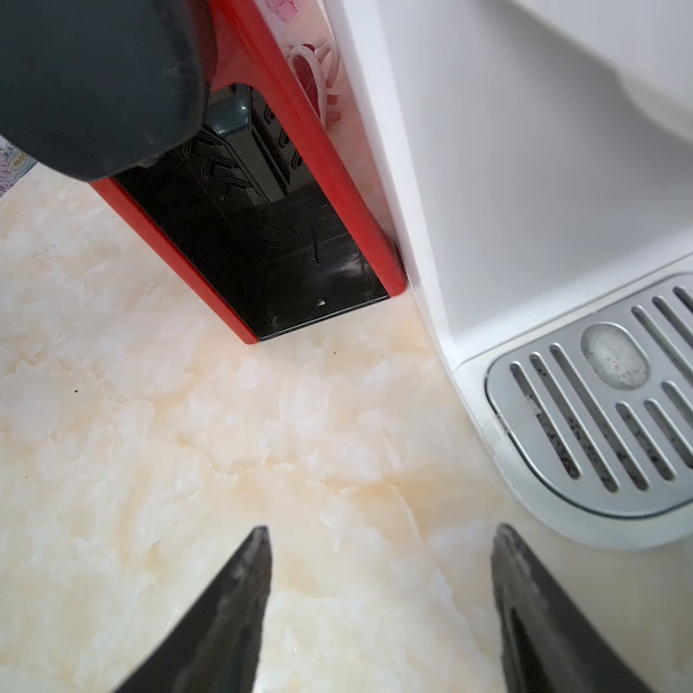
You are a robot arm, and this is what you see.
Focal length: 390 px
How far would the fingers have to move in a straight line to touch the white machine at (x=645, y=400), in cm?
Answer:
Around 11.5 centimetres
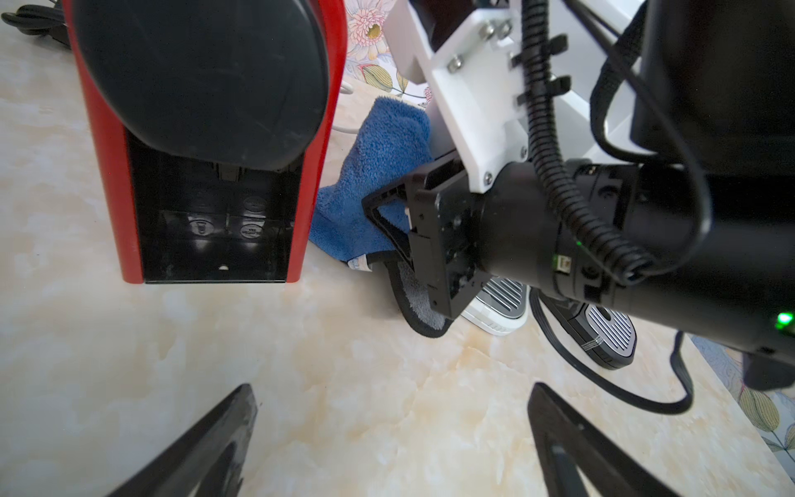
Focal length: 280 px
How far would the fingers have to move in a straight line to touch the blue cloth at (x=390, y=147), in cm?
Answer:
Around 13.2 centimetres
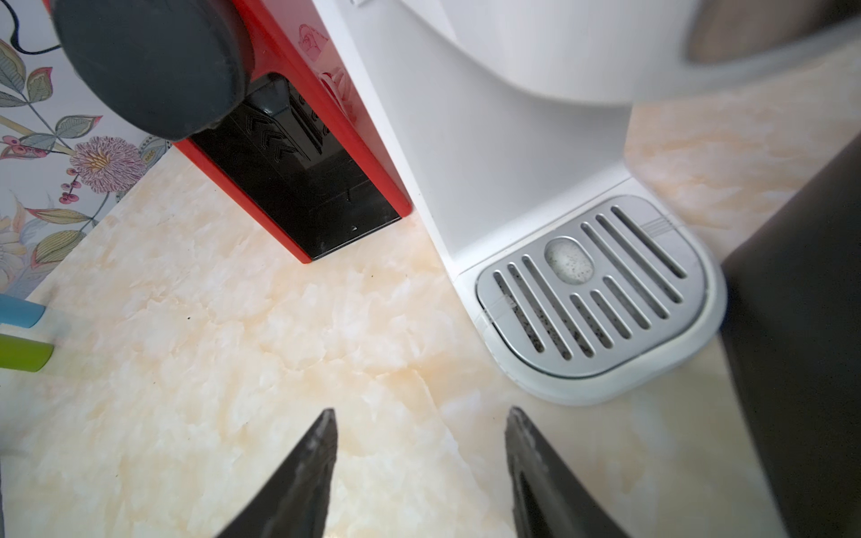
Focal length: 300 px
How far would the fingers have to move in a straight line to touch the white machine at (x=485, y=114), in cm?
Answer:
Around 11.1 centimetres
